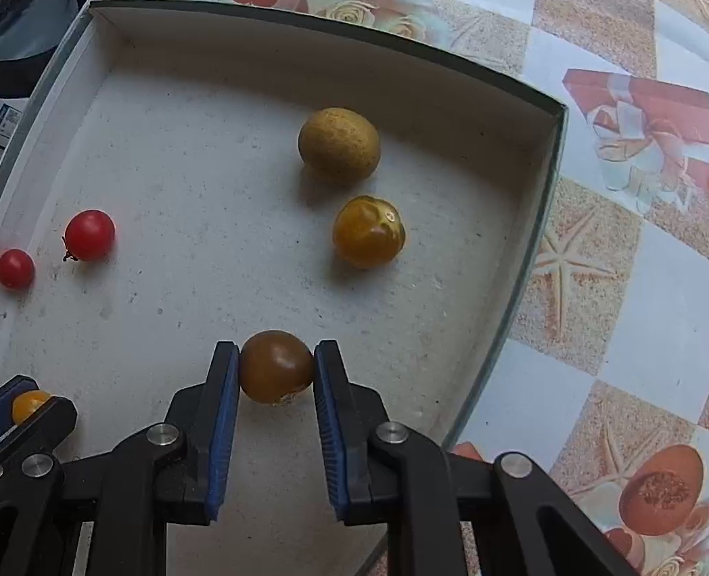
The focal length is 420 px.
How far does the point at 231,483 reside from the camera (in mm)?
143

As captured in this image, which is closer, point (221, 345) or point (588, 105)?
point (221, 345)

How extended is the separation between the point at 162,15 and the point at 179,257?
0.352 feet

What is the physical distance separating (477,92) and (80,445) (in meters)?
0.217

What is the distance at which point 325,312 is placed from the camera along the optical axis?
0.144 metres

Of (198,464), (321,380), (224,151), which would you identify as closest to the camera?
(198,464)

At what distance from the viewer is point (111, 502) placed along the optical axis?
0.180 feet

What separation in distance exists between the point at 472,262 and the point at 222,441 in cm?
9.9

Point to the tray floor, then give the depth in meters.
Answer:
[176,195], 0.154 meters

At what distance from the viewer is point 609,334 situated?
0.135 m

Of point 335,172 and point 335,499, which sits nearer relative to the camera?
point 335,499

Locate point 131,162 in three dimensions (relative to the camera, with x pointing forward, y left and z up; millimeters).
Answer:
(158, 97, 55)

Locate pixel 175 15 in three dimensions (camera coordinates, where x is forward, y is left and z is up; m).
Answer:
(0.134, 0.070, 0.114)

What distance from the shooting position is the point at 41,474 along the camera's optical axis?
5.5 centimetres

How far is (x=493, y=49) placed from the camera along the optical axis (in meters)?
0.146

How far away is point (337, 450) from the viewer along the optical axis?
80mm

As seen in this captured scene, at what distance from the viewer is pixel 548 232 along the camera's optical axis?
14.1 cm

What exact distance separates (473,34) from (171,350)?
0.590 ft

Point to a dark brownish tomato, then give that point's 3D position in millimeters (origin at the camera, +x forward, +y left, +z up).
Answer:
[276,366], at (114, 21, -22)
